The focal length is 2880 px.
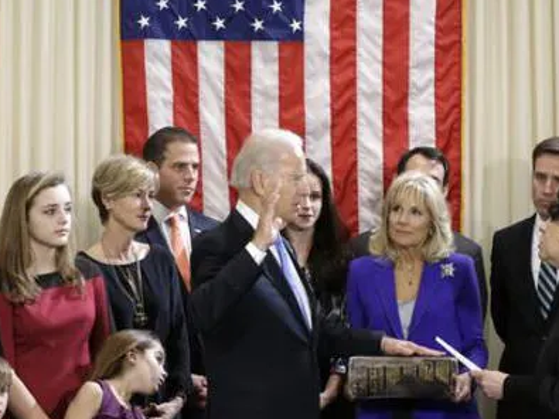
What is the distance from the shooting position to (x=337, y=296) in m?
11.6

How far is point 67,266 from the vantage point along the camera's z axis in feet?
32.1

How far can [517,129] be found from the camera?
13.5 metres

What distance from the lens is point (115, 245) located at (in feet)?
34.2

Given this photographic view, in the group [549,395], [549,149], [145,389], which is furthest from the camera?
[549,149]

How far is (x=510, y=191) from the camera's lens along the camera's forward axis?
13549 mm

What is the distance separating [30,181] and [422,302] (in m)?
1.44

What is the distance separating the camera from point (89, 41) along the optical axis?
13125 millimetres

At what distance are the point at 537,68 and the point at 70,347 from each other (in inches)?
174

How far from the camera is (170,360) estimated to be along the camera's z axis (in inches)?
416

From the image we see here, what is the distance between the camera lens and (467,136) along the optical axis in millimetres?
13575

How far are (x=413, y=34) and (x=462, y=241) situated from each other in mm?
1864

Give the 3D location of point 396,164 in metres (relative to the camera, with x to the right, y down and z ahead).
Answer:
(0.55, -0.21, 13.40)

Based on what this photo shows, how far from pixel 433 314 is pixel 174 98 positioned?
345cm

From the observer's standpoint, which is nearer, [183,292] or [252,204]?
[252,204]

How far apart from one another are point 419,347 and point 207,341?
1037 millimetres

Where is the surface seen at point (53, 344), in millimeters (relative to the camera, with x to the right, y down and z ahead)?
(-759, 453, 9644)

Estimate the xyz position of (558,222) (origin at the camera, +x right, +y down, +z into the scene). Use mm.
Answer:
(817, 39, 8417)

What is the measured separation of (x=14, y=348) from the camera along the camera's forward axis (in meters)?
9.59

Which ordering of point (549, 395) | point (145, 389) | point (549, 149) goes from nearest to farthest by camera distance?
point (549, 395), point (145, 389), point (549, 149)

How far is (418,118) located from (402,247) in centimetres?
319

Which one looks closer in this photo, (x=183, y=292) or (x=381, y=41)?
(x=183, y=292)
